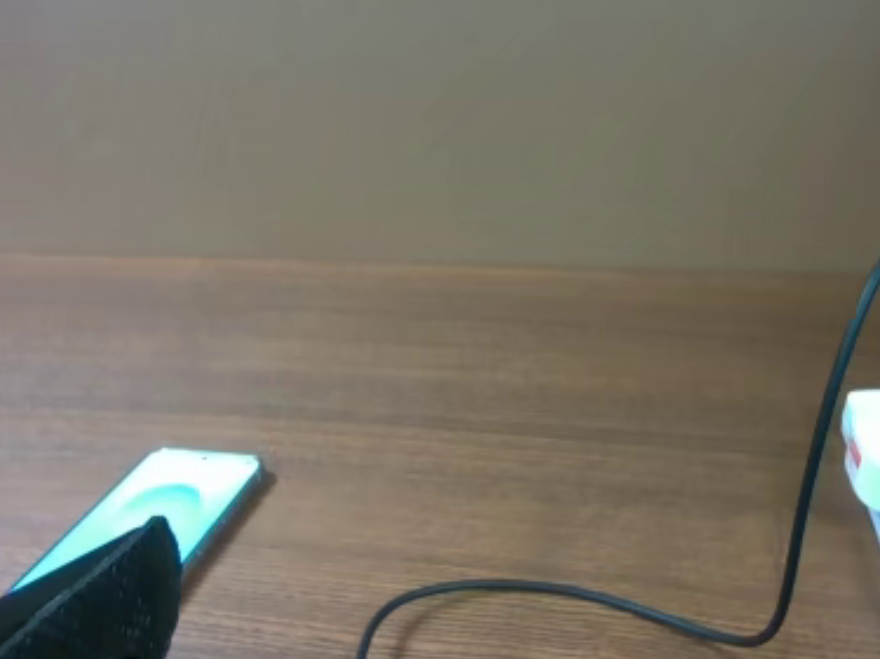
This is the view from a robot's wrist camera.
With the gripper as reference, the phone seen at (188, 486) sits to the left.
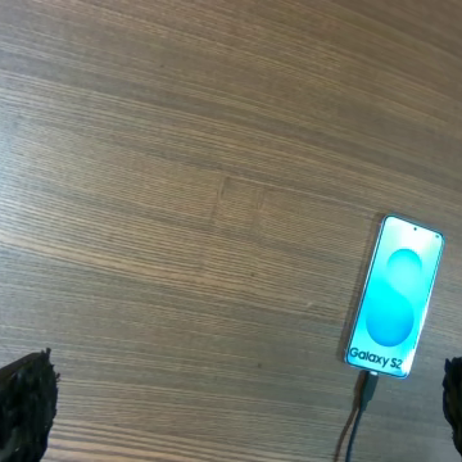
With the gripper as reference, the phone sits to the right.
